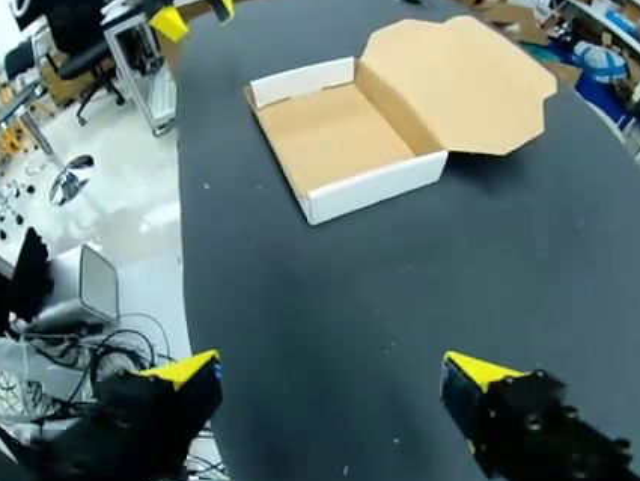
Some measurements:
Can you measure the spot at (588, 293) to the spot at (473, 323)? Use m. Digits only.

0.148

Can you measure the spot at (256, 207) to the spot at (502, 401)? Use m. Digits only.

0.273

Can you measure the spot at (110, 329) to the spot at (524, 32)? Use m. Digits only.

2.555

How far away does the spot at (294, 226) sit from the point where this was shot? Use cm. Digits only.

28.9

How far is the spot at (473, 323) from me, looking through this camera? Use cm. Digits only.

23.6

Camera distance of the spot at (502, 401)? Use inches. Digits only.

2.4

